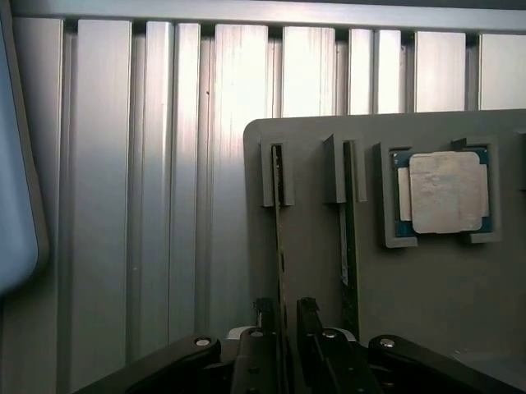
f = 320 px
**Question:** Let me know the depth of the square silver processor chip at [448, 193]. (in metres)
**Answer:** 0.171 m

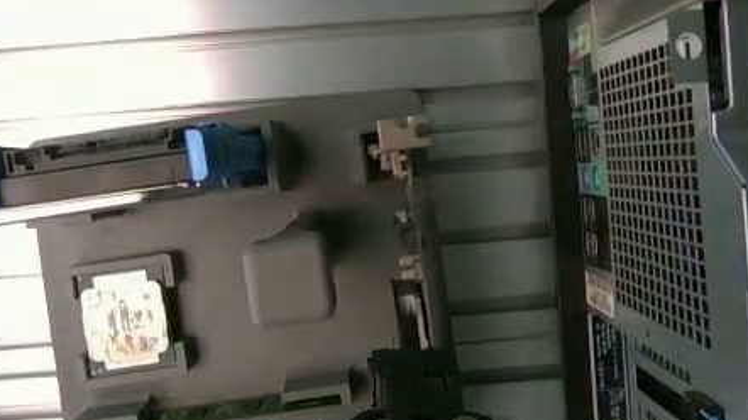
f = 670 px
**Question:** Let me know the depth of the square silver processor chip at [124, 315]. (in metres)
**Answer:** 0.347 m

